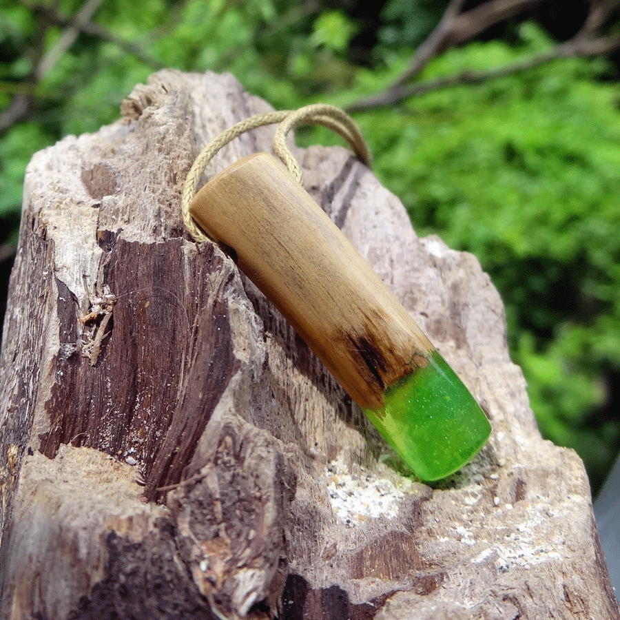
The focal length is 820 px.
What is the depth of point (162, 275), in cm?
10.3
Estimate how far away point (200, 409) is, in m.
0.094
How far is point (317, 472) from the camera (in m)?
0.107
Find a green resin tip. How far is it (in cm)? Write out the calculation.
Pixel: (431, 421)
Endpoints: (408, 375), (456, 469)
Span in pixels = √((456 - 408)² + (469 - 375)²) = 106 px
Real span ≈ 1.4 cm
Depth = focal length × real span / span in pixels = 820 × 1.4 / 106 = 10.8 cm
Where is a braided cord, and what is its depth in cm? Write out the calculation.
Pixel: (279, 146)
Endpoints: (184, 184), (348, 116)
Span in pixels = √((348 - 184)² + (184 - 116)²) = 178 px
Real span ≈ 2.7 cm
Depth = focal length × real span / span in pixels = 820 × 2.7 / 178 = 12.4 cm
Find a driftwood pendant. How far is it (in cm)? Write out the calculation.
Pixel: (344, 313)
Endpoints: (222, 172), (468, 459)
Span in pixels = √((468 - 222)² + (459 - 172)²) = 378 px
Real span ≈ 4.9 cm
Depth = focal length × real span / span in pixels = 820 × 4.9 / 378 = 10.6 cm
